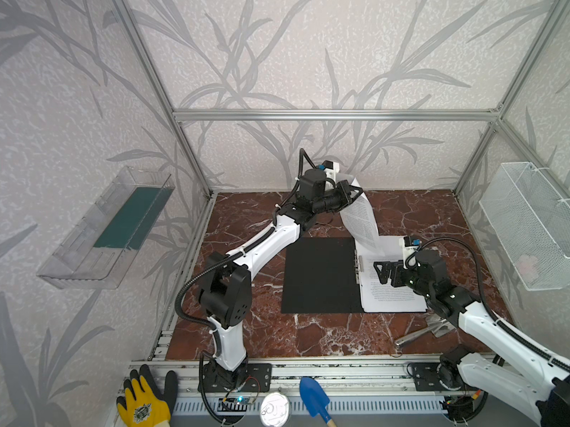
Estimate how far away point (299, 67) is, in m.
0.860
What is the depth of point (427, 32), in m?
0.787
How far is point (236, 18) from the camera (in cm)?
75.4
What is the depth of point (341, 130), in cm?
104.6
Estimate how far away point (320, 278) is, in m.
0.959
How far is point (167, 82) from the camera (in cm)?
88.2
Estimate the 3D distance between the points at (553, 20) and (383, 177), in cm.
72.3
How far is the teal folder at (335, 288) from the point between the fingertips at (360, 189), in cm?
36.7
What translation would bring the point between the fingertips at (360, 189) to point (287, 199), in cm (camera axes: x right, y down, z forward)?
-21.0, 3.7, -12.0
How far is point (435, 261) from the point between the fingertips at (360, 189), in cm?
30.7
